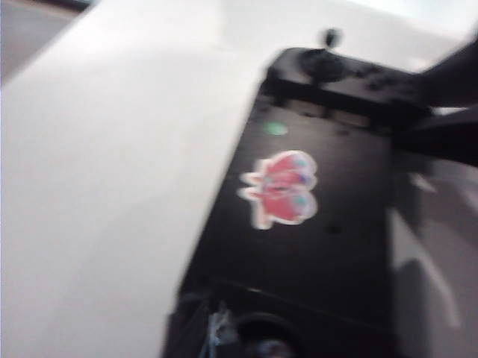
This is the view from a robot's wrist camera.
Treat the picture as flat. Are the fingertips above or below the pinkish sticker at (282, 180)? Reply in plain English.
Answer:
In the picture, the fingertips are below the pinkish sticker at (282, 180).
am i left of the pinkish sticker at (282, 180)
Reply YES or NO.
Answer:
YES.
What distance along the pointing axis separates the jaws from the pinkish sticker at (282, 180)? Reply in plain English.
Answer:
The pinkish sticker at (282, 180) lies ahead of the gripper tips, along the gripper axis, by 7.5 cm.
